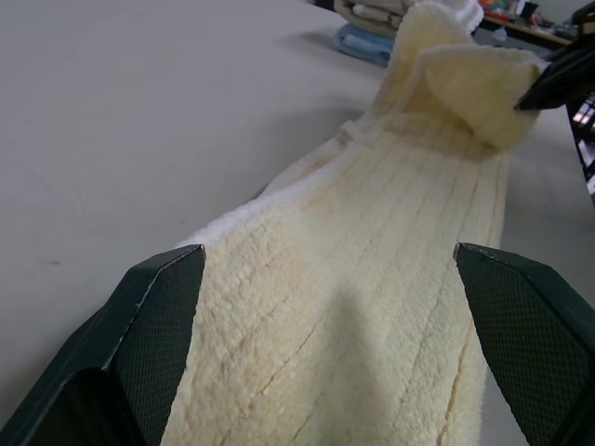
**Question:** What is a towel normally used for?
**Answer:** It is normally used for drying things.

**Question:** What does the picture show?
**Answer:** A pale yellow towel lies on a light table between dark gripper fingers, with another dark gripper at its far end and folded cloths in the background.

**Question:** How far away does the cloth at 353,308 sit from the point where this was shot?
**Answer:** It's about 0.131 metres away.

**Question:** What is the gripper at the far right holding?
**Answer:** It is holding a corner of the pale yellow towel.

